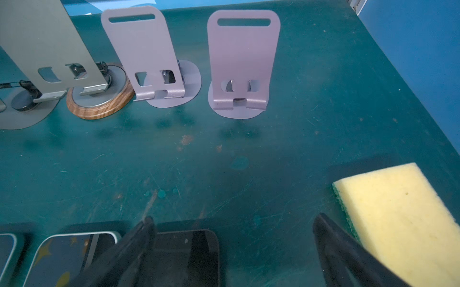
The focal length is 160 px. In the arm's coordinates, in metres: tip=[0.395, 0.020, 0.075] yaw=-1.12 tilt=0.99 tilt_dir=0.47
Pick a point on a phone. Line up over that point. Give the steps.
Phone: at (66, 253)
Where the gripper would land: (230, 226)
Offset right in the image ≈ -0.140 m
Offset up in the image ≈ -0.019 m
Image right, in the arm's axes = (cos(yaw), sin(yaw)) = (cos(-1.12), sin(-1.12)) = (0.436, -0.900)
Image up, in the arm's axes = (-sin(yaw), cos(yaw)) = (0.900, 0.436)
Move = offset right × image right + offset up × image up = -0.140 × (0.436, -0.900) + (-0.019) × (0.900, 0.436) = (-0.078, 0.118) m
Target = tip + move = (0.395, 0.020) + (-0.078, 0.118) = (0.317, 0.138) m
Distance to move = √((-0.078)² + 0.118²) = 0.141 m
Lined up before the move (within 0.02 m)? 0.141 ≥ 0.02, so no
